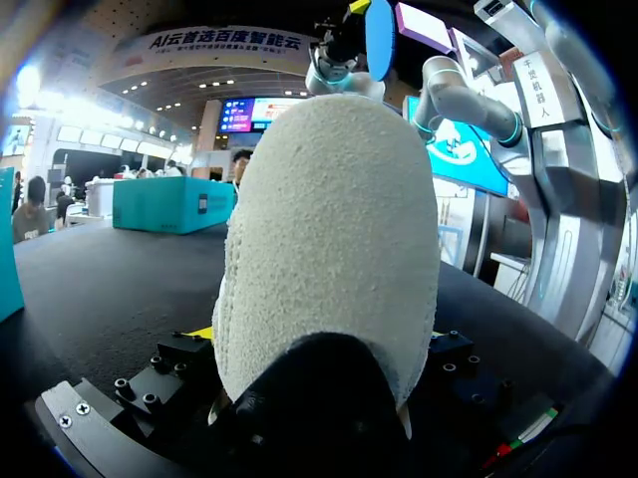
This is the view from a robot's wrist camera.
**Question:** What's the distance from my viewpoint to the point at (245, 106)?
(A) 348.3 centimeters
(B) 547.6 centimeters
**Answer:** (B) 547.6 centimeters

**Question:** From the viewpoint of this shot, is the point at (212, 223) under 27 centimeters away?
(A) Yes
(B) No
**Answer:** (B) No

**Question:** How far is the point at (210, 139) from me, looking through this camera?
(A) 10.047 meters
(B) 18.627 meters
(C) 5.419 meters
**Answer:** (C) 5.419 meters

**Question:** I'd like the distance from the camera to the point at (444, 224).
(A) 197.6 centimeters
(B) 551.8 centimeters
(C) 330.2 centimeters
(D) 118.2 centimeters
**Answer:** (C) 330.2 centimeters

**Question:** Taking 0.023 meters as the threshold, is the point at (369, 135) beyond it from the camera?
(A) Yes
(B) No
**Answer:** (A) Yes

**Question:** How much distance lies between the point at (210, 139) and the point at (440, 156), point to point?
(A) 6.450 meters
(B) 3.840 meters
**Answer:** (A) 6.450 meters

